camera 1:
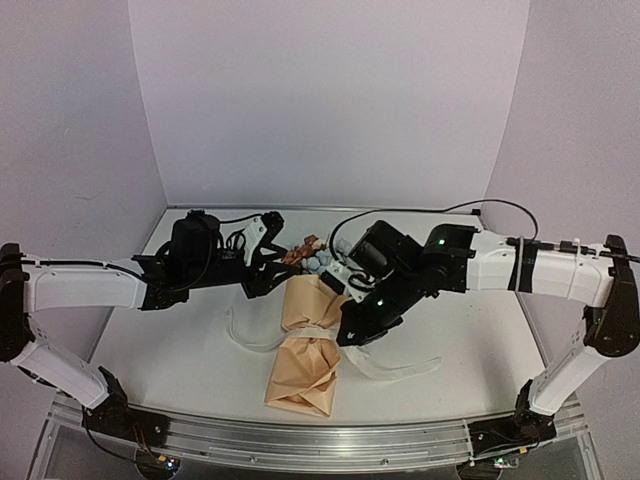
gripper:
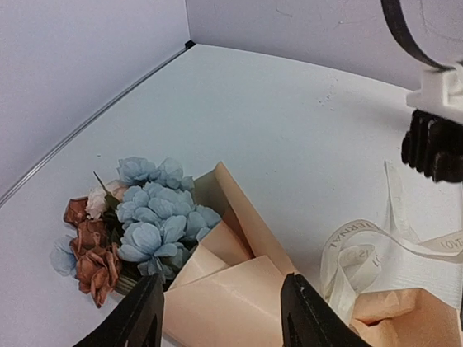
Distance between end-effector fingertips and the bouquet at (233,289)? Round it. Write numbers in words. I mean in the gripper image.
Five inches
